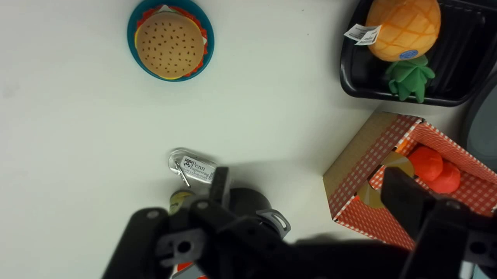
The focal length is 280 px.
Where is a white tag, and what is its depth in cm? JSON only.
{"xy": [363, 34], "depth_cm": 30.5}
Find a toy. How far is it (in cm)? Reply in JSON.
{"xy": [408, 18], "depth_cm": 30.0}
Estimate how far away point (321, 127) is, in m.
0.45
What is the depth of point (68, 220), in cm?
43.3
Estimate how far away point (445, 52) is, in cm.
42.8
